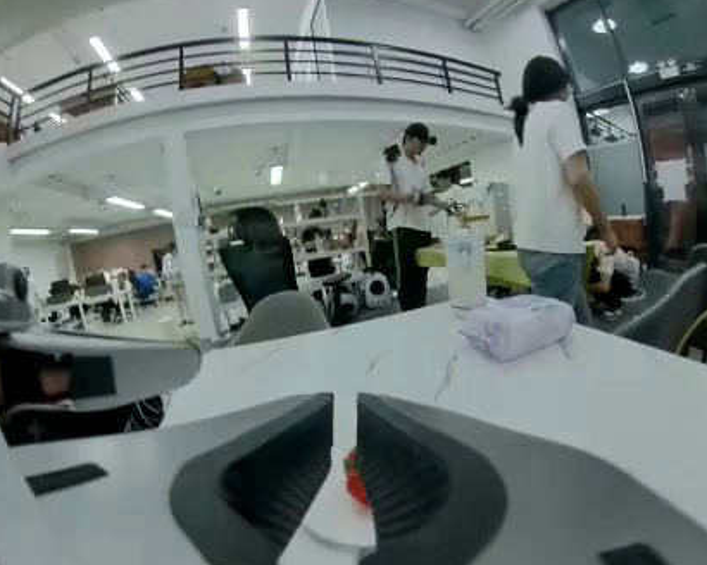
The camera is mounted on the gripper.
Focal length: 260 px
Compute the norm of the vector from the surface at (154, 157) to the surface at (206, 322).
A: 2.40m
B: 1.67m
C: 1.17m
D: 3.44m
A
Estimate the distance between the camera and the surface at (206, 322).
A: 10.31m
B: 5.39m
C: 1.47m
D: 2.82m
D
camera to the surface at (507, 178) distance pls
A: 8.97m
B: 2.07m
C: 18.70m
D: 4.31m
D
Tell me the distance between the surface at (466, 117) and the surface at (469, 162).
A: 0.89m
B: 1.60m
B
